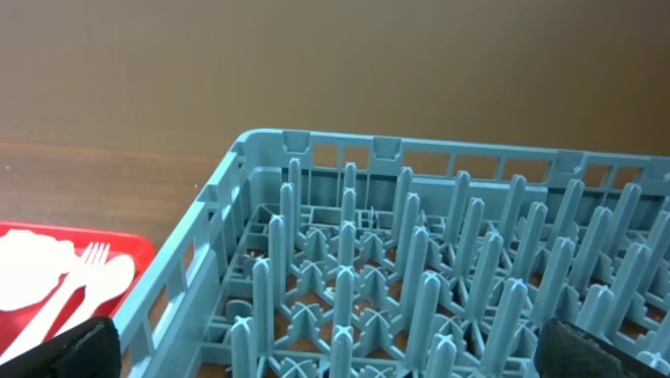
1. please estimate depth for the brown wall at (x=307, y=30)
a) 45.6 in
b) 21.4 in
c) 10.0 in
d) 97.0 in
b
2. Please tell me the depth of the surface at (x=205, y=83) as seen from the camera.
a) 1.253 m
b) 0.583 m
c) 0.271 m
b
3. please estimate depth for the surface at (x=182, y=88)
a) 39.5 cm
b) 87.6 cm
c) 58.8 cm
c
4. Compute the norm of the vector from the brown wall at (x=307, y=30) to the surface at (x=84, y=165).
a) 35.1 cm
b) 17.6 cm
a
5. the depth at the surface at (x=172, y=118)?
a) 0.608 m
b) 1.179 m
a
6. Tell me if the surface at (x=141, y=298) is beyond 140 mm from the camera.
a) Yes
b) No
a
